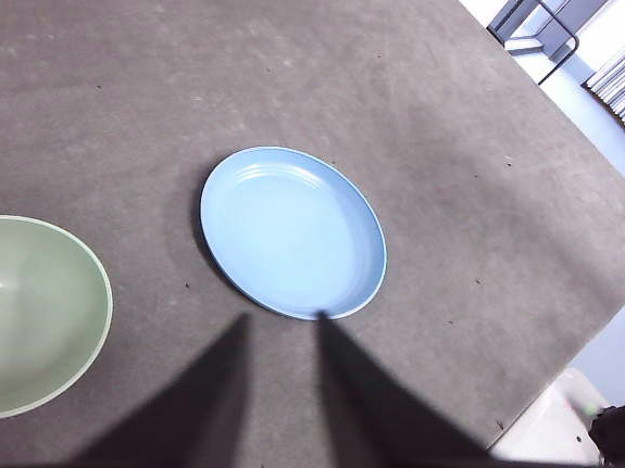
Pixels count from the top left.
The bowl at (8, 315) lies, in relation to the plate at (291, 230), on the left side of it in the image.
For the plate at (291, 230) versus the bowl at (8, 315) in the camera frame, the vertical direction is up.
